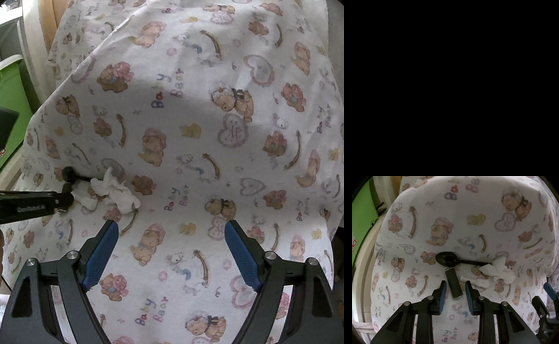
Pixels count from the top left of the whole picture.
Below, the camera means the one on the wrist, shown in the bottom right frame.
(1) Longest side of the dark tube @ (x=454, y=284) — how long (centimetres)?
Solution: about 5.0 cm
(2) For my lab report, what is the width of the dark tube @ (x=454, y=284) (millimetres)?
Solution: about 17 mm
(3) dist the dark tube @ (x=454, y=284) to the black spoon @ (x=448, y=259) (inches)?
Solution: about 1.7 in
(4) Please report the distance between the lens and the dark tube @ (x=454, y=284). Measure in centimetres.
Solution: about 12.2 cm
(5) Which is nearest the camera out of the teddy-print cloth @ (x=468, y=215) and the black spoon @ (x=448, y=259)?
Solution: the teddy-print cloth
